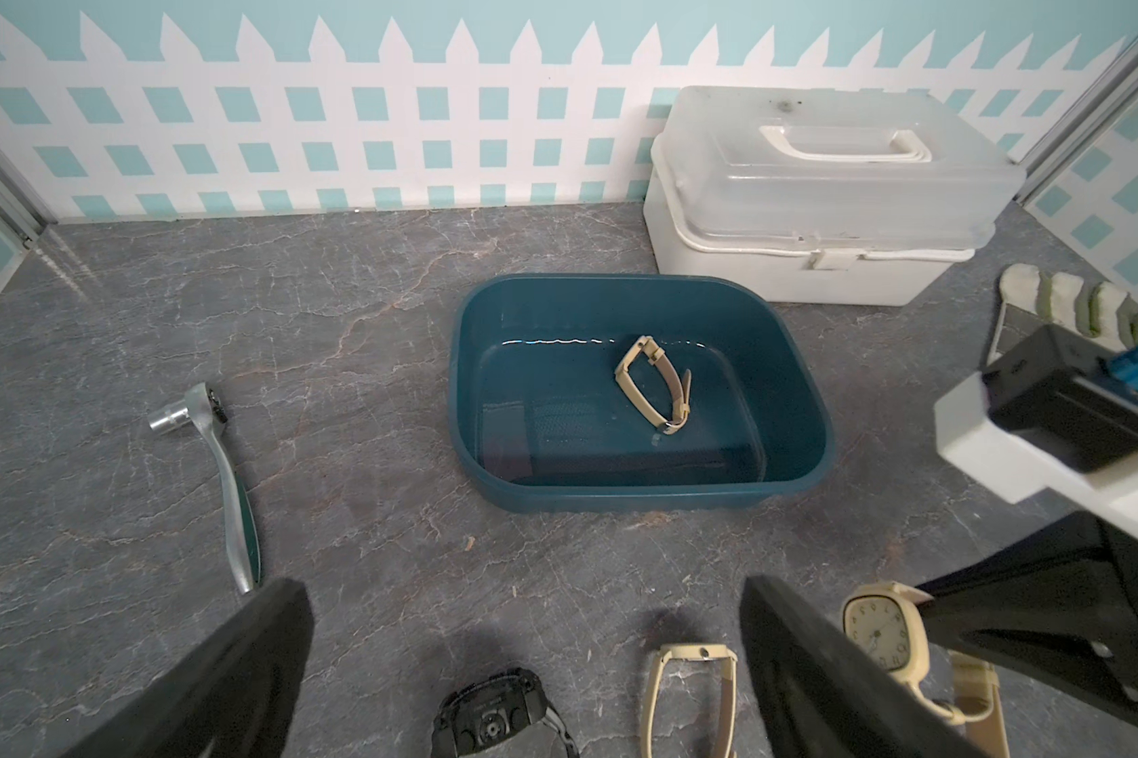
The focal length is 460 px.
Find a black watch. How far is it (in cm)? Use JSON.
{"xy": [489, 717], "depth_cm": 20.9}
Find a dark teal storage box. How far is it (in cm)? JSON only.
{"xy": [566, 501], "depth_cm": 26.7}
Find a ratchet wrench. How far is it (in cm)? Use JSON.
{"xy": [235, 509], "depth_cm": 28.4}
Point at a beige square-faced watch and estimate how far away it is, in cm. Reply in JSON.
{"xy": [874, 624], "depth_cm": 20.7}
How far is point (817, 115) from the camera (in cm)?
39.2
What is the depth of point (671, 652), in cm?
24.7
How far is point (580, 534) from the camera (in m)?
0.307
